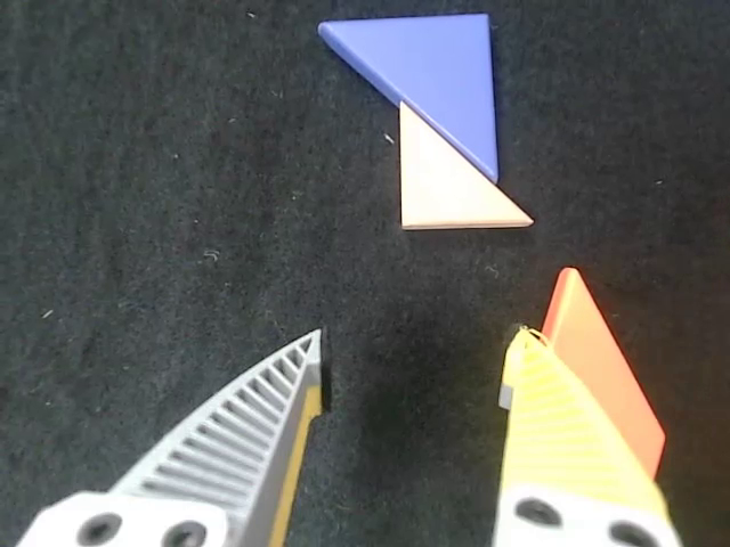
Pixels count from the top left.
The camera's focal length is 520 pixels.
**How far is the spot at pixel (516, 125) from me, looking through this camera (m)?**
The depth is 0.147 m.

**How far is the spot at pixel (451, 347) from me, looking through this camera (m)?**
The depth is 0.143 m.

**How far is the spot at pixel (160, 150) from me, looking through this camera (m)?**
The depth is 0.155 m.

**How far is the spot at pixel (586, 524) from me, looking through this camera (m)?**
The depth is 0.070 m.

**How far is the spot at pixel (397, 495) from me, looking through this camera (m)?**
The depth is 0.141 m.

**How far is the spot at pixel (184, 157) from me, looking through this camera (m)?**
The depth is 0.154 m.

